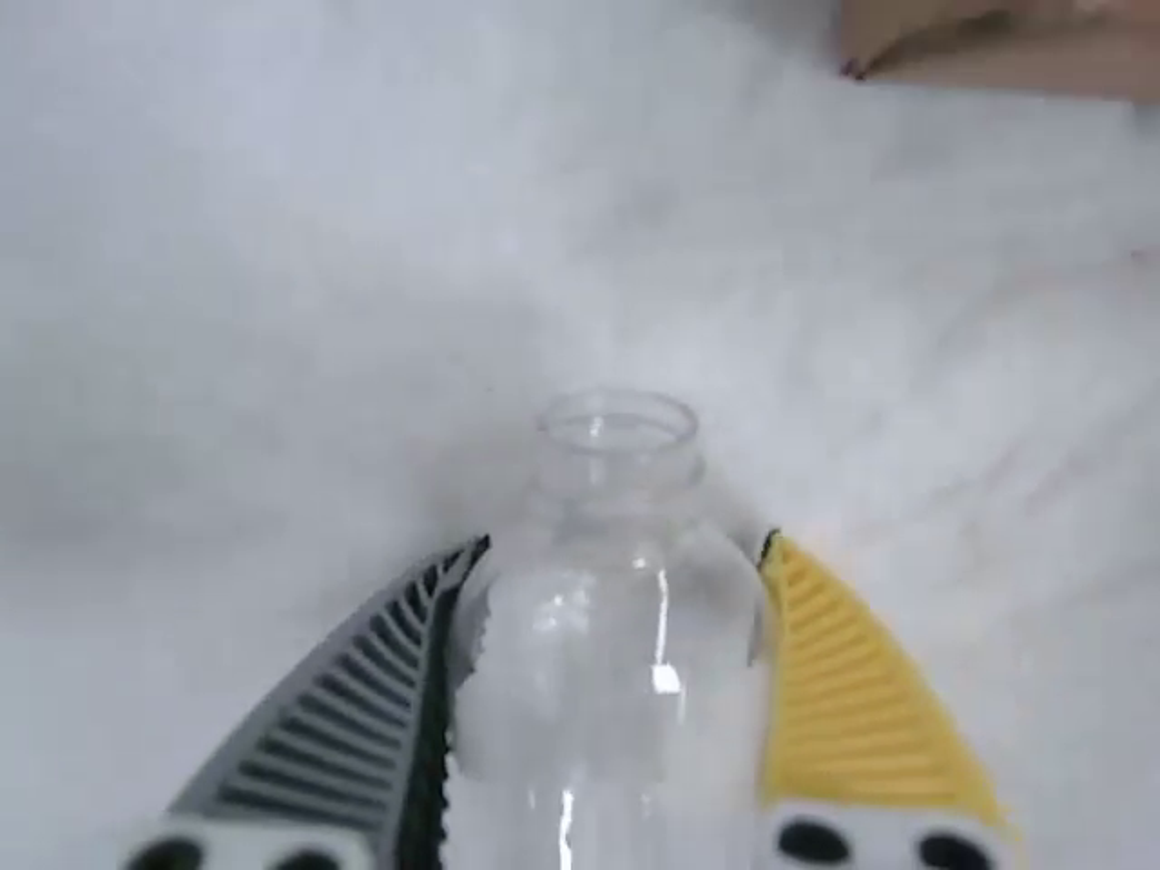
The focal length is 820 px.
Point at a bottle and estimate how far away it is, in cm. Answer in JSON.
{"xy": [609, 626], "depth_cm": 10.2}
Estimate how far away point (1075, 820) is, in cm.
14.5
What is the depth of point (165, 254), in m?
0.11
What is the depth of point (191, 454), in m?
0.12
